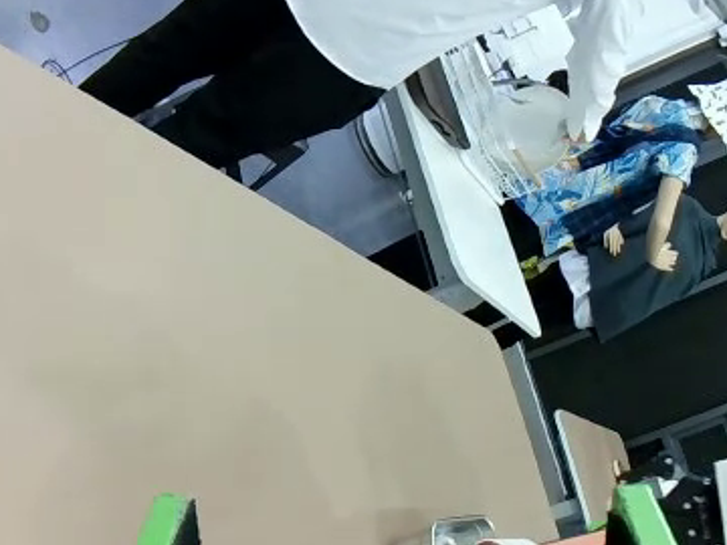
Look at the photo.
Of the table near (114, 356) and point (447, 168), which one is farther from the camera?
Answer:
point (447, 168)
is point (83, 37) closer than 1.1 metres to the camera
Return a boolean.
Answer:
false
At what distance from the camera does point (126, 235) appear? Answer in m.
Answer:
0.524
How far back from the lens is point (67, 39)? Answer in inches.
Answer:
75.3
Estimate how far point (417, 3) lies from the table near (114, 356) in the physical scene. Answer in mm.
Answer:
915
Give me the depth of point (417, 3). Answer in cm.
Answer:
118.0
